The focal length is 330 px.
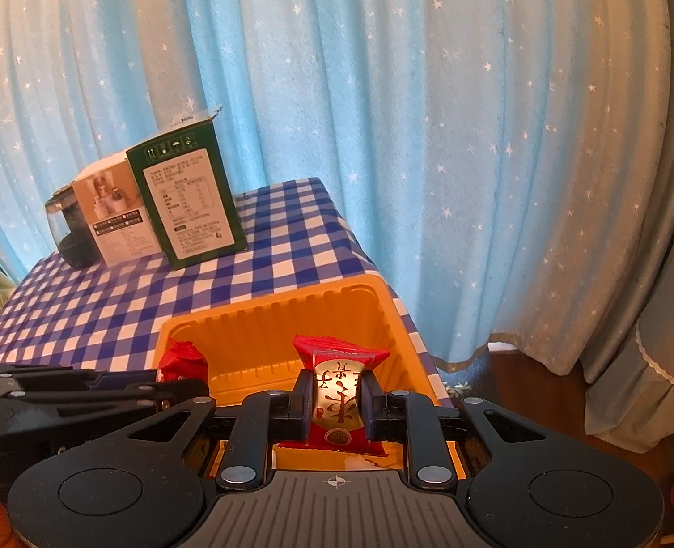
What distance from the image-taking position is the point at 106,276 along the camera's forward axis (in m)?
0.50

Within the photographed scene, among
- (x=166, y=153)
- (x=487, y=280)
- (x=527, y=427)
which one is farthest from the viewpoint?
(x=487, y=280)

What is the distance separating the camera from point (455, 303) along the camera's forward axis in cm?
91.8

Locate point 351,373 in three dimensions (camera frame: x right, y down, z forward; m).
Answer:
(0.006, 0.040, 0.132)

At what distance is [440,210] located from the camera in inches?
30.44

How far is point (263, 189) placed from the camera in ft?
2.27

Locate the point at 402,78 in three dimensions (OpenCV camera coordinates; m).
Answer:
(0.133, -0.403, 0.596)

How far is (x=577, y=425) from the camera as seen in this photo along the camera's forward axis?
34.08 inches

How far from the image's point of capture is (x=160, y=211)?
422mm

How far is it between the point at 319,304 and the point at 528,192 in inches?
27.65

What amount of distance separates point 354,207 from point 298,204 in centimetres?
24.8

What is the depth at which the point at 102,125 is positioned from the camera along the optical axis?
2.122 ft

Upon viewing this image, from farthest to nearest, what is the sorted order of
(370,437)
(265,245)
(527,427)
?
(265,245) → (370,437) → (527,427)

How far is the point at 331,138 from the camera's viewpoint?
2.265ft

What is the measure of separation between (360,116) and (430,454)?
74.2 cm

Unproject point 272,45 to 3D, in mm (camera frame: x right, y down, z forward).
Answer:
(-125, -455, 543)

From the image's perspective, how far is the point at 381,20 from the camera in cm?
52.6

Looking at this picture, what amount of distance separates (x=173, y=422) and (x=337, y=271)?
347 mm

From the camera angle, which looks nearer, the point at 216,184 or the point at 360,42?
the point at 216,184

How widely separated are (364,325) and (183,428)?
247 mm

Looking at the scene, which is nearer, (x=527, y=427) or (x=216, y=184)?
(x=527, y=427)

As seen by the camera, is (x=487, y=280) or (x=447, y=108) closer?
(x=447, y=108)

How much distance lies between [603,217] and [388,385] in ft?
2.84
